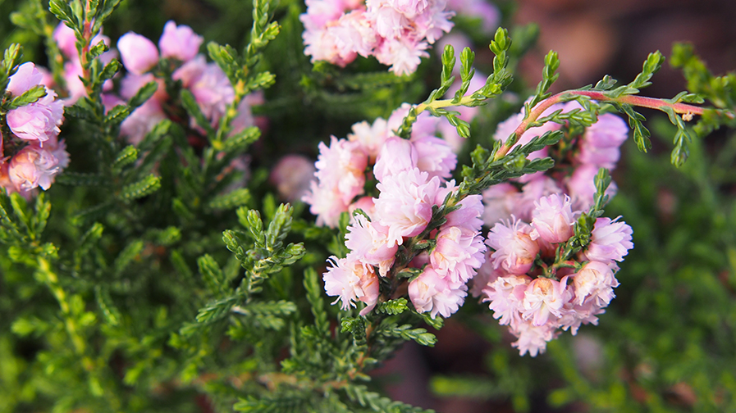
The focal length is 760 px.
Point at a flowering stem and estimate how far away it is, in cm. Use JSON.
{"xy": [601, 97], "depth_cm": 8.6}
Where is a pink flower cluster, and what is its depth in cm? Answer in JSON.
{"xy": [396, 214], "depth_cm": 8.4}
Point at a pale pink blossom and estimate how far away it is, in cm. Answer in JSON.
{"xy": [406, 203], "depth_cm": 8.4}
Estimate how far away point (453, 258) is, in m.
0.084
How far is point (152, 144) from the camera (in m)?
0.107
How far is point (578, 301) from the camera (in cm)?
8.6
